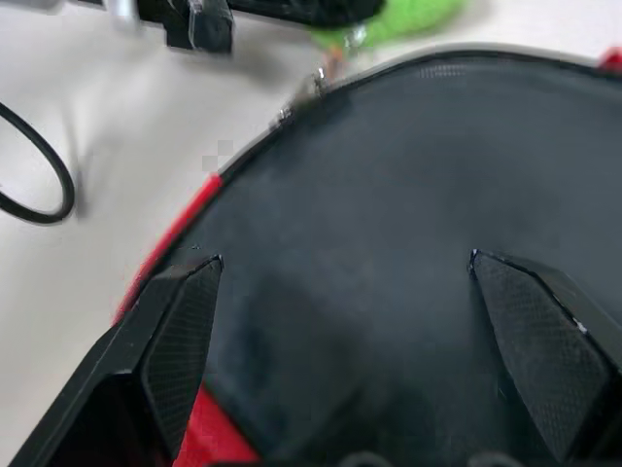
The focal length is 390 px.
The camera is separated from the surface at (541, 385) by 7.2 centimeters.
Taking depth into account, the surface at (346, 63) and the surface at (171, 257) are 11.9 centimeters apart.
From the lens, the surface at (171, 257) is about 12.6 centimeters away.
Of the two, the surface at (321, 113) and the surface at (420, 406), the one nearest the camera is the surface at (420, 406).
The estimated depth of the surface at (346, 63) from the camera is 17.8 centimeters.
